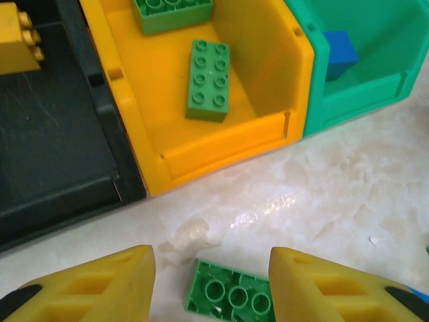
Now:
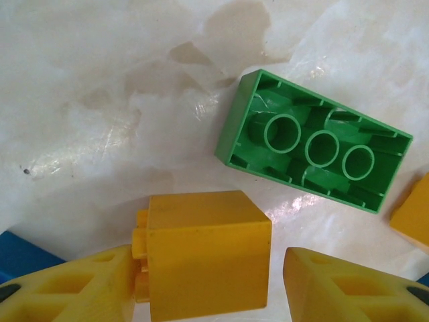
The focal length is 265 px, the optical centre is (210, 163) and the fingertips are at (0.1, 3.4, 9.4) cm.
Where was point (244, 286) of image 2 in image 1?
out of view
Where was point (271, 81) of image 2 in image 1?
[206, 264]
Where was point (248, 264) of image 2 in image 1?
out of view
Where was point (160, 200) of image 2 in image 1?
out of view
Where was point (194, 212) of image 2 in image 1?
out of view
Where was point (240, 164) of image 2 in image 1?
[193, 309]
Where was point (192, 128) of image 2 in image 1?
[170, 288]
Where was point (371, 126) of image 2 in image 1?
[266, 280]
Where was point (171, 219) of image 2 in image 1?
out of view
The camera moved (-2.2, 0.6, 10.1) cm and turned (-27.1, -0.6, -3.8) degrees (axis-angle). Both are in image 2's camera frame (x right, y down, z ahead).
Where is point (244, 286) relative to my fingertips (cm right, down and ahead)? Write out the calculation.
In image 1: out of view, so can't triangulate
Depth by eye ≈ 8.0 cm
Right of the camera = (x − centre x) × depth ÷ focal length = (244 − 210) × 8.0 ÷ 265 = 1.0 cm
Down from the camera = (y − centre y) × depth ÷ focal length = (286 − 163) × 8.0 ÷ 265 = 3.7 cm
From the fingertips = (right, down, depth) − fingertips = (1.0, 3.7, 8.0) − (0.1, 3.4, 9.4) = (0.9, 0.3, -1.4) cm
If I closed now, would that point be between the fingertips? yes
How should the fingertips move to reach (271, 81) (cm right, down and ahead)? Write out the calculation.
In image 1: (206, 264)
Lens distortion: small
Without the rotation = (206, 264) rotated by (27.1, 0.6, 3.8) degrees = (207, 134)
Shift in x = 207 − 271 = -64 px
Pixels from centre = 207 − 210 = -3 px
Depth = (focal length × move right − pixels from centre × move ahead) ÷ shift = (265 × (-2.2) − (-3) × 10.1) ÷ (-64) = (-583 − (-30.3)) ÷ (-64) = -552.7 ÷ (-64) = 8.6 cm
Right of the camera = (x − centre x) × depth ÷ focal length = (271 − 210) × 8.6 ÷ 265 = 2.0 cm
Down from the camera = (y − centre y) × depth ÷ focal length = (81 − 163) × 8.6 ÷ 265 = -2.7 cm
From the fingertips = (right, down, depth) − fingertips = (2.0, -2.7, 8.6) − (0.1, 3.4, 9.4) = (1.9, -6.1, -0.8) cm
If I closed now, would that point be between the fingertips? no
